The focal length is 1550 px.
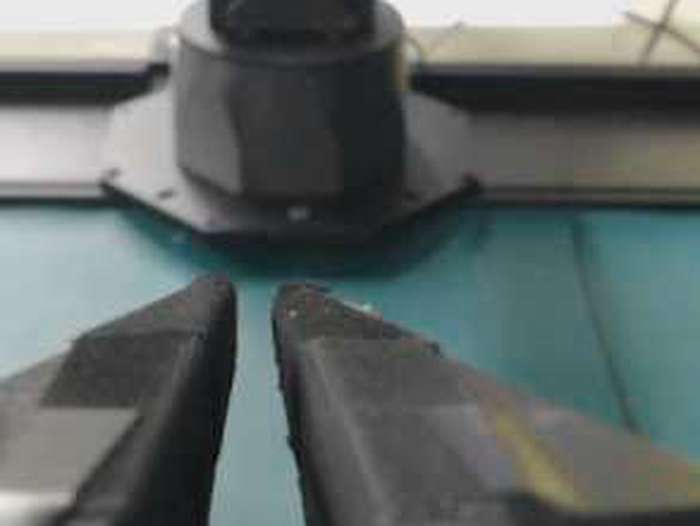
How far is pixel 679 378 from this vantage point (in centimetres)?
56.4

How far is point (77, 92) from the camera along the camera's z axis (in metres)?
0.783

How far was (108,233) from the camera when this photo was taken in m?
0.655

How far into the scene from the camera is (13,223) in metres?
0.666

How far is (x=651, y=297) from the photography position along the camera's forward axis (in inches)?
24.10

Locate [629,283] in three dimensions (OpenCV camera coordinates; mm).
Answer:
(111, 8, 621)

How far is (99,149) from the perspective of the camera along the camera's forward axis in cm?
72.7

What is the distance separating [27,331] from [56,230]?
78 millimetres

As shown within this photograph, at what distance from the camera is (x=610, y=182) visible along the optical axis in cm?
69.5

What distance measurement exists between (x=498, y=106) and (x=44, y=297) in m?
0.265

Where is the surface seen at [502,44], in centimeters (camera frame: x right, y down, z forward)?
(9.6, -13.7, 97.7)

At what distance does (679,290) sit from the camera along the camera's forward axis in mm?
617

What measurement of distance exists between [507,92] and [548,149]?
0.187 feet

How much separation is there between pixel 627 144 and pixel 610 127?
1.9 centimetres

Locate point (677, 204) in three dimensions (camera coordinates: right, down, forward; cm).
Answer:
(14.1, -2.5, 67.5)

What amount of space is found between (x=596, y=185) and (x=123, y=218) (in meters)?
0.209

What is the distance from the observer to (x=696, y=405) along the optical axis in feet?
1.803
